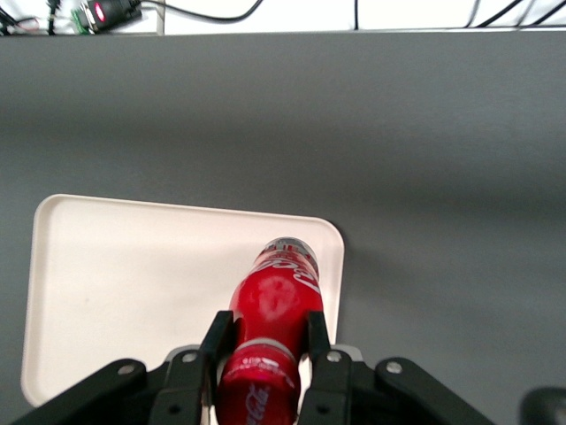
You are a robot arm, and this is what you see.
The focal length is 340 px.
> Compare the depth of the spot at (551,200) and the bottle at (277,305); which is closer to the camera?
The bottle at (277,305).
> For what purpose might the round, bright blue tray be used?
The tray is not round and blue; it is rectangular with rounded corners and a pale, off-white colour.
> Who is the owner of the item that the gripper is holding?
The photo cannot show that.
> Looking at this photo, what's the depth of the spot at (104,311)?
Around 41.1 cm.
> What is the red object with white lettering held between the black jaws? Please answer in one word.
Bottle
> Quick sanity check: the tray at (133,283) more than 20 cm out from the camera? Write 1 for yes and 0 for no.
1
